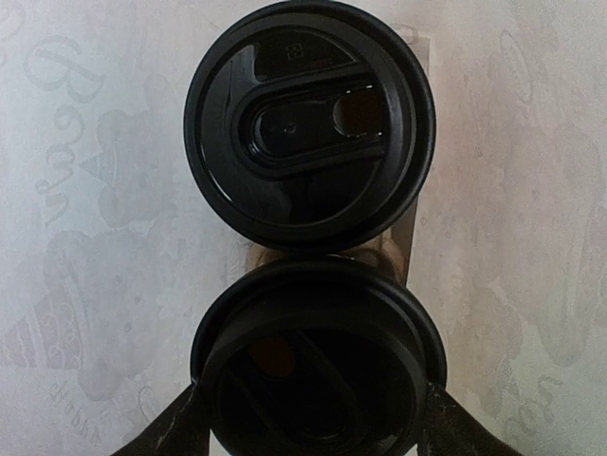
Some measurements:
- What depth would a depth sensor at the camera report for the point at 524,77?
- approx. 160 mm
- What's the distance to the point at 273,325 from the camera position?
- approx. 77 mm
- Depth estimate for the point at 340,94, please.
- approx. 92 mm
- Is the gap between the camera and the point at 259,40 smaller than 40 mm?
- no
- Which is farther from the spot the photo was taken from, the point at 539,58 or the point at 400,304?
- the point at 539,58
- At what distance from the camera does the point at 371,184 appear?
- approx. 95 mm
- how far between the point at 524,77 and the point at 340,94
- approx. 159 mm
